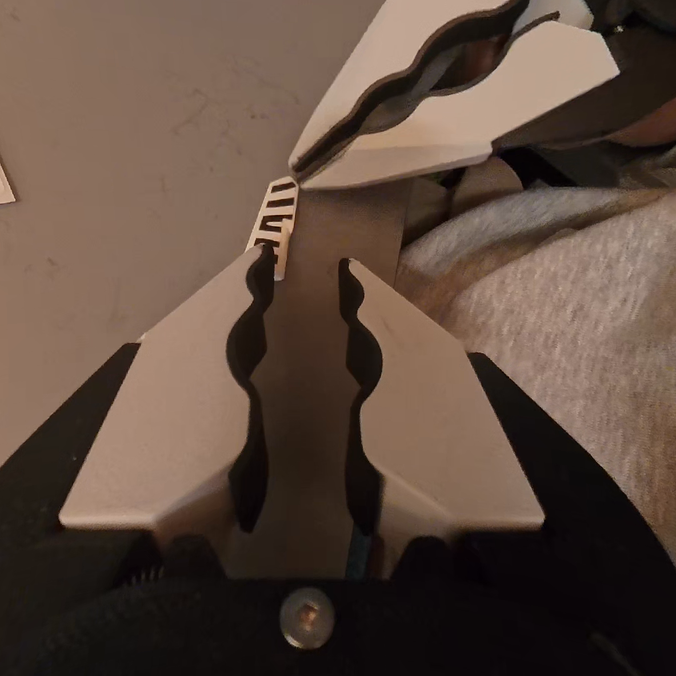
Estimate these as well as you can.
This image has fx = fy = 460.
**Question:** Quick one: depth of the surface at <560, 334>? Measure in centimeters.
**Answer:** 16.7

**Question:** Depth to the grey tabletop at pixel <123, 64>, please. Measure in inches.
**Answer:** 5.9

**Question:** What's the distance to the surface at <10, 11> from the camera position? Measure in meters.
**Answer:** 0.136

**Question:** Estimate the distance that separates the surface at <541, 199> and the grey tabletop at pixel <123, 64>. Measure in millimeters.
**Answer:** 175

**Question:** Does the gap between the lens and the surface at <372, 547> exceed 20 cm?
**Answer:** no

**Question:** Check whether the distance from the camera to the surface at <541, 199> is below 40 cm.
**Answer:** yes

